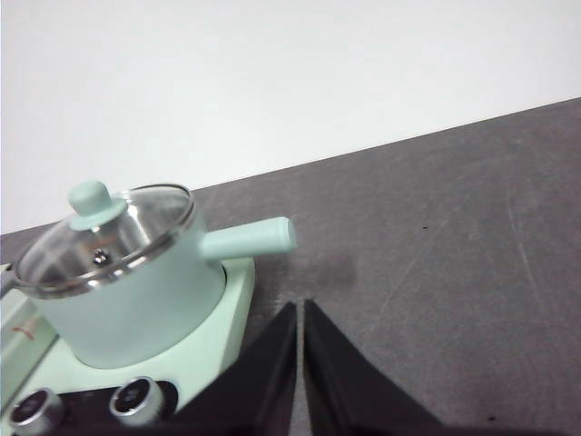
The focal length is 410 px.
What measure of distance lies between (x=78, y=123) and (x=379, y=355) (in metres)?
0.702

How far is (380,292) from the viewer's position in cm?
41.6

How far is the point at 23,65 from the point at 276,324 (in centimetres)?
84.1

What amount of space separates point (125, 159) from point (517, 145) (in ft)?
2.255

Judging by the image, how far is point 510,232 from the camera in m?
0.442

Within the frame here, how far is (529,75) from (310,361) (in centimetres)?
74.4

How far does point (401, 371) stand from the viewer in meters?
0.332

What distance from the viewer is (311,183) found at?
0.686 metres

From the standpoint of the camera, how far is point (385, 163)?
68.0 centimetres

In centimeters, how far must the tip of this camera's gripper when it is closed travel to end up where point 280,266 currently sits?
38.3

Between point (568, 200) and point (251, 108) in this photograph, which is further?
point (251, 108)

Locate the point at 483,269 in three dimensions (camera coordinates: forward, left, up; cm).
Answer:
(40.6, -18.3, -5.2)

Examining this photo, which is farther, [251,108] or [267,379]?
[251,108]

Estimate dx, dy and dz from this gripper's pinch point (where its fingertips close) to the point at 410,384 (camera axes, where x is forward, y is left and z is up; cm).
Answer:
(19.6, -8.7, -10.1)

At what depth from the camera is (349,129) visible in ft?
2.444

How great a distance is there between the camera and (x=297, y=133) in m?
0.755

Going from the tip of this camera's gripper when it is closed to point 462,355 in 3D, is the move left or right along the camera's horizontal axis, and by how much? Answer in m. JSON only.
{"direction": "right", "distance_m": 0.131}

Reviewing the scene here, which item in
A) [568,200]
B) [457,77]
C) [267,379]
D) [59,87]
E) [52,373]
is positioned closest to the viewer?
[267,379]

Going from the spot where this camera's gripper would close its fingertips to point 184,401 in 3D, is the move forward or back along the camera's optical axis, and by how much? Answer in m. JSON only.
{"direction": "forward", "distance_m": 0.172}

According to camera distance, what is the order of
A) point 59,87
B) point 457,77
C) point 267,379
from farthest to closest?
point 59,87 → point 457,77 → point 267,379

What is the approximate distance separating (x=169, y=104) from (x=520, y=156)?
1.909 ft

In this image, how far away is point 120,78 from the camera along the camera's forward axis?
728 millimetres

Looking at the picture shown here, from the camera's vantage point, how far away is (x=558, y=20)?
2.102 feet

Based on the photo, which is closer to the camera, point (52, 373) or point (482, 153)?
point (52, 373)

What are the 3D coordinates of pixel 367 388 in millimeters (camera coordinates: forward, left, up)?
(75, -13, -32)

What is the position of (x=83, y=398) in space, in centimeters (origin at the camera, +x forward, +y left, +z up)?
(32.3, 16.9, -14.3)

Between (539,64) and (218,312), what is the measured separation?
2.136ft
